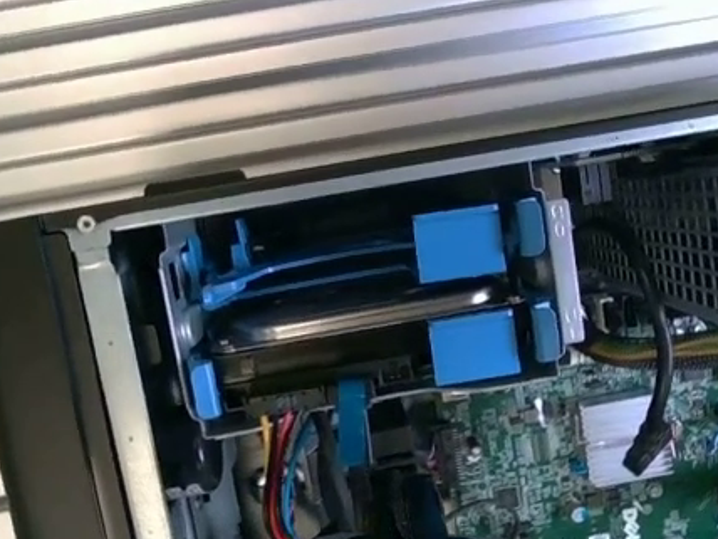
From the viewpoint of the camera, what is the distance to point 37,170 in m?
0.345

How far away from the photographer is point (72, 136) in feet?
1.128

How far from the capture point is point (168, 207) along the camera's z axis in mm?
180

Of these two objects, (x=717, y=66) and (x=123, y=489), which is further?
(x=717, y=66)

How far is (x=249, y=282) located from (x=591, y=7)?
0.823ft

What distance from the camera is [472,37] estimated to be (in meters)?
0.349

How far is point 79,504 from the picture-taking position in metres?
0.189

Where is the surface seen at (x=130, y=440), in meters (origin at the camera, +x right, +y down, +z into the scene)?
(-0.065, 0.049, 0.188)

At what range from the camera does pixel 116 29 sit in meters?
0.338

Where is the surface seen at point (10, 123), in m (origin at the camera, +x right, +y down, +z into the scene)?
(-0.184, -0.077, 0.341)

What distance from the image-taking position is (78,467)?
0.615 ft

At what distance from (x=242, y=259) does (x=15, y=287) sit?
7.2 centimetres

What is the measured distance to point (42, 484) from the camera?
18.8 centimetres

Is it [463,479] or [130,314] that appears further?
[463,479]

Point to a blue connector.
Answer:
(351, 425)

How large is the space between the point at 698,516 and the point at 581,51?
0.259 metres

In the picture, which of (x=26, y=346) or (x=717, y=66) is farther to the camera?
(x=717, y=66)

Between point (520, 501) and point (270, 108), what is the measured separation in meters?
0.248

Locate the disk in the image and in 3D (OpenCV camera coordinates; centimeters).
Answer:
(348, 319), at (-0.3, 1.6, 20.7)
